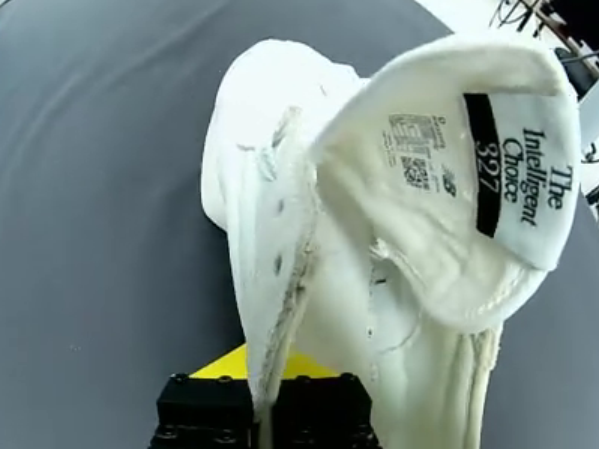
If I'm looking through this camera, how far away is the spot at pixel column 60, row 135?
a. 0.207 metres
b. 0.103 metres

a

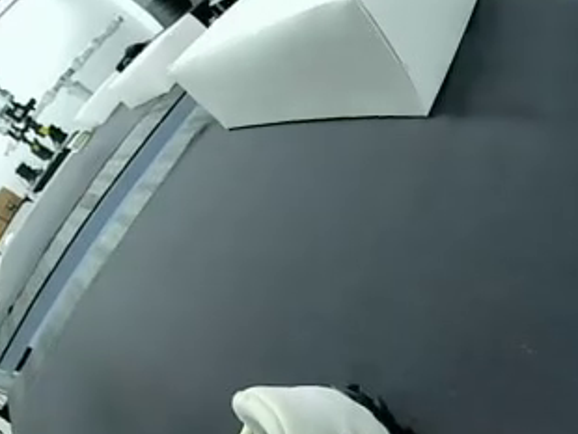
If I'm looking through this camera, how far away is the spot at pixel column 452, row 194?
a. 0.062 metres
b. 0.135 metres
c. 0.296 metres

c

